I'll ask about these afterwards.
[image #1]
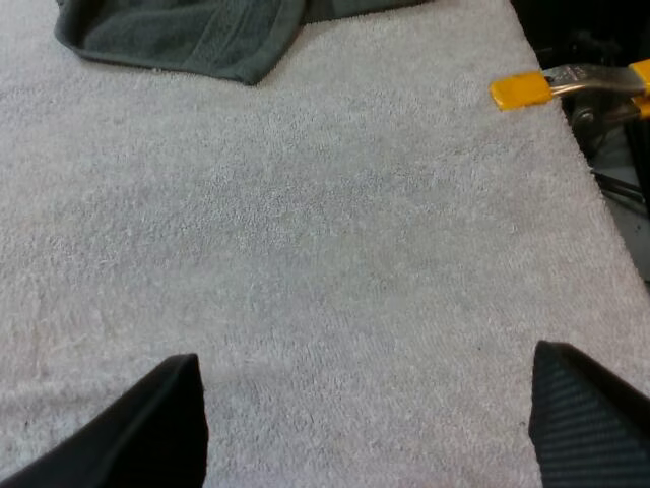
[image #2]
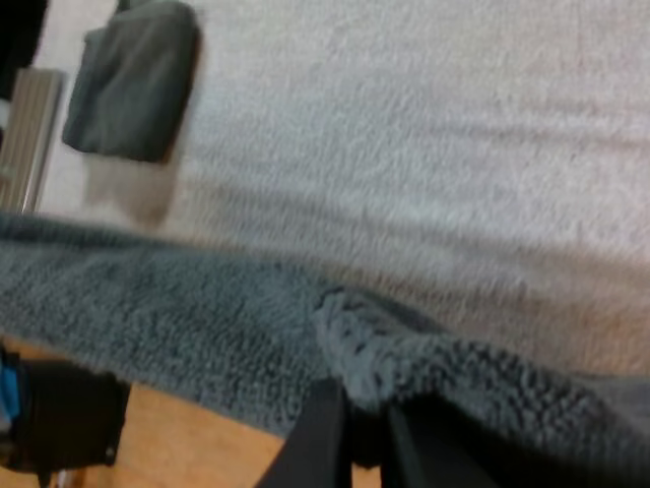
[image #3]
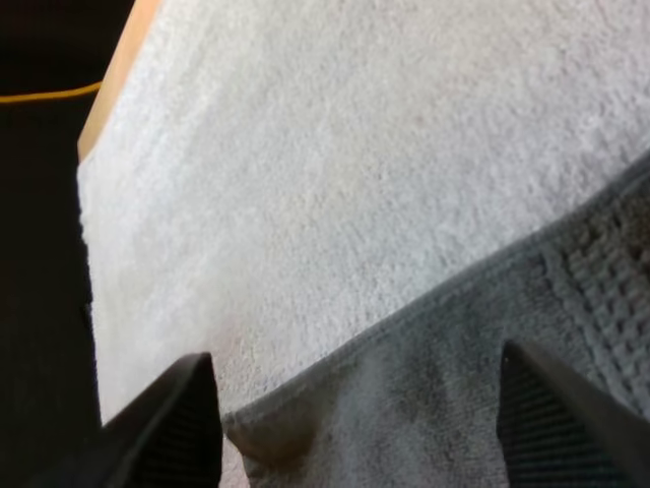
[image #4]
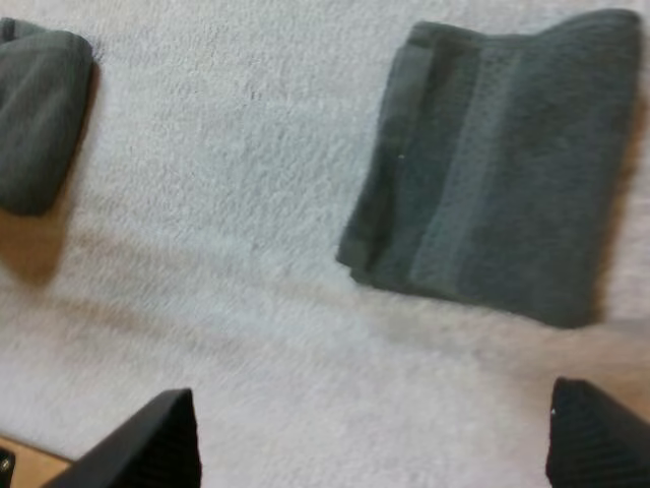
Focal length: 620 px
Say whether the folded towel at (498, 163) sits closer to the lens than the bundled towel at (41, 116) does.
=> yes
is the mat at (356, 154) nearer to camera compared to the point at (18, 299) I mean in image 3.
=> yes
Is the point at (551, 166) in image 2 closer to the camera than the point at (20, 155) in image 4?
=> yes
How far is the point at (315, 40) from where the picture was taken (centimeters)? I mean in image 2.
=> 47.7
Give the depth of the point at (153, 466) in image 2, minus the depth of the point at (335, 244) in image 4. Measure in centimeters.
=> 15.1
